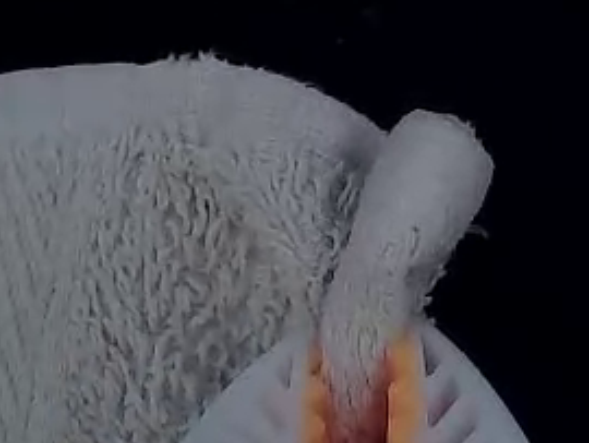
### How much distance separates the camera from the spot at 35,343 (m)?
Roughly 0.134 meters

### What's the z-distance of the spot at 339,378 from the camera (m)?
Roughly 0.120 meters

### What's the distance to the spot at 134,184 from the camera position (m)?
Roughly 0.135 meters

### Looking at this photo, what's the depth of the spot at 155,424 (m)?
Roughly 0.130 meters

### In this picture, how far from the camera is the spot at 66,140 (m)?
Roughly 0.138 meters

